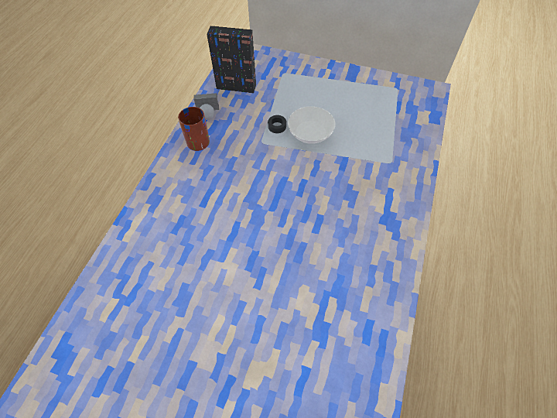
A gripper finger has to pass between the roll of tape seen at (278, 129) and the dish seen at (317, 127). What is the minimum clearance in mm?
12
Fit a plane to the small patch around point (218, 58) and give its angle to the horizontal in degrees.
90
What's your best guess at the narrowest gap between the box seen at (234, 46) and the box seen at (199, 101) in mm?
67
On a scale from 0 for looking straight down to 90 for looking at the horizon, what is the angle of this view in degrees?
32
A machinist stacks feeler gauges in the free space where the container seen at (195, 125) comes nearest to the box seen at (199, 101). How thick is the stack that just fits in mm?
84
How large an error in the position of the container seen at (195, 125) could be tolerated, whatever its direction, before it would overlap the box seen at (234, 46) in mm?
180
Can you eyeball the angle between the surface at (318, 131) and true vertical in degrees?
90
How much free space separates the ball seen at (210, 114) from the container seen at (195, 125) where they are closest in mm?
41
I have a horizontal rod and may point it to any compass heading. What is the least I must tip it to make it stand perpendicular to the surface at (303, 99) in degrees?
90
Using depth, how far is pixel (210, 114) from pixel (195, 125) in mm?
126
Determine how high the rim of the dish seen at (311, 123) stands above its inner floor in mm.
33
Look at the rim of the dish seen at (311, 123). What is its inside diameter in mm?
124
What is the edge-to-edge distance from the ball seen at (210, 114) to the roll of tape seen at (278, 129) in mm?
154
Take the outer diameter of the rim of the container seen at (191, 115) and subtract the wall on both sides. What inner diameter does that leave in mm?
61
